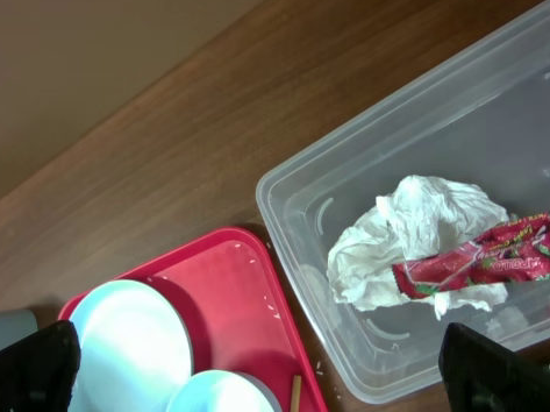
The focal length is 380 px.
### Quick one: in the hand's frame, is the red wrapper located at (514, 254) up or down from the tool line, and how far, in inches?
The up/down move of the end effector in its own frame that lines it up with the red wrapper located at (514, 254) is 3.5 in down.

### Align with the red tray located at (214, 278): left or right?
Relative to the end effector, the red tray located at (214, 278) falls on the left.

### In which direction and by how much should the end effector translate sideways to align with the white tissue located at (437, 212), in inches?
The TCP must translate sideways to align with the white tissue located at (437, 212), by 5.9 in right.

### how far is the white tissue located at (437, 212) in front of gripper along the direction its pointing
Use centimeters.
Only counting the approach direction, the white tissue located at (437, 212) is forward of the fingertip plane by 21.6 cm.

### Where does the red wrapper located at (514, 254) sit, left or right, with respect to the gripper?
To line up with the red wrapper located at (514, 254), the gripper must shift right.

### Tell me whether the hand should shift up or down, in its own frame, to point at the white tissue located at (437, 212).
In the gripper frame, the vertical direction toward the white tissue located at (437, 212) is down.

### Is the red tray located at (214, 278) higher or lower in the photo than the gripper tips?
In the photo, the red tray located at (214, 278) appears higher than the gripper tips.

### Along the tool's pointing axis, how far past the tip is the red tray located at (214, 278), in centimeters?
The remaining forward travel before the fingers are even with the red tray located at (214, 278) is 27.2 cm.

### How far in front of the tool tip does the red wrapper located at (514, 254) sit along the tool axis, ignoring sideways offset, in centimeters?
Only counting the approach direction, the red wrapper located at (514, 254) is forward of the fingertip plane by 18.0 cm.

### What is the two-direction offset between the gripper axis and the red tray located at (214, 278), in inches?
In the gripper frame, pointing the fingers straight at the red tray located at (214, 278) calls for a shift of 2.0 in left and 7.1 in down.

